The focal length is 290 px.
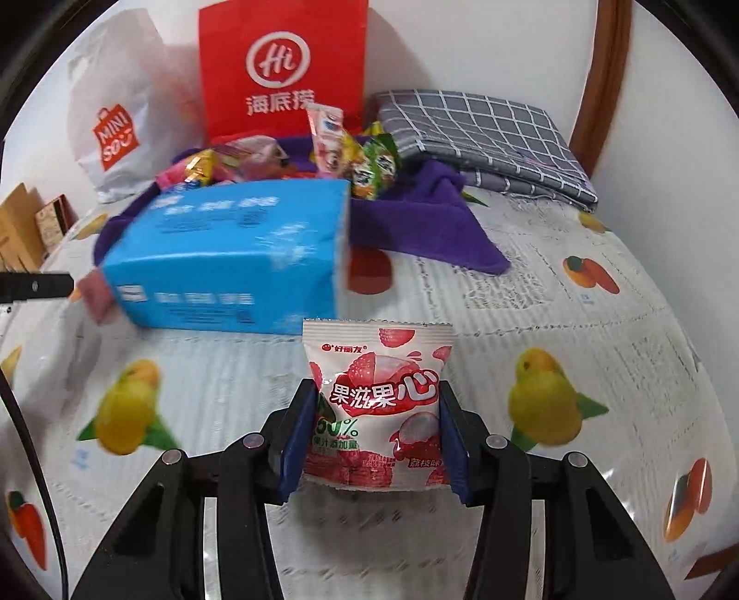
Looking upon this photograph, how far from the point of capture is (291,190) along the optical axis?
5.85 inches

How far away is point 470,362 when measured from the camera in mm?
151

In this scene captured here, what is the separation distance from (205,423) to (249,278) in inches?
3.01

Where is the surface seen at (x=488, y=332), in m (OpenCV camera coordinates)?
(0.070, 0.011, 0.166)

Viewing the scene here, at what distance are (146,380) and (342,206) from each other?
15.3cm

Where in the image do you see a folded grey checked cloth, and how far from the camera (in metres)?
(481, 139), 0.317 metres

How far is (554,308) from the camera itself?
0.184m

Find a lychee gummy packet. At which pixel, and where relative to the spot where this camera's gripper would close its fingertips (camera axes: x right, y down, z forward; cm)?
[377,402], offset (0.0, -0.5, -3.2)

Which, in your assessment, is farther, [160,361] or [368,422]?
[160,361]

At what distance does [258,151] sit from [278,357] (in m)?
0.190

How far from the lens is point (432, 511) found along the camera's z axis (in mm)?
96

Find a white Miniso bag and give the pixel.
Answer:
[111,134]

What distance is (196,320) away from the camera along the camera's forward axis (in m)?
0.143

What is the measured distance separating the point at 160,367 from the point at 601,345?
0.978 feet

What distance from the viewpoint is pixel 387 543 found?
8.7cm

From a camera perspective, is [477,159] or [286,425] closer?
[286,425]

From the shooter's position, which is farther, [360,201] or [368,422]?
[360,201]

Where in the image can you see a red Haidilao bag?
(282,65)

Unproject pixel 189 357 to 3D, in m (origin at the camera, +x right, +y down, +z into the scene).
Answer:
(-0.108, 0.025, 0.139)

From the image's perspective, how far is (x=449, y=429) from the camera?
0.087 m

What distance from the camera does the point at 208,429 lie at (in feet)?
0.374
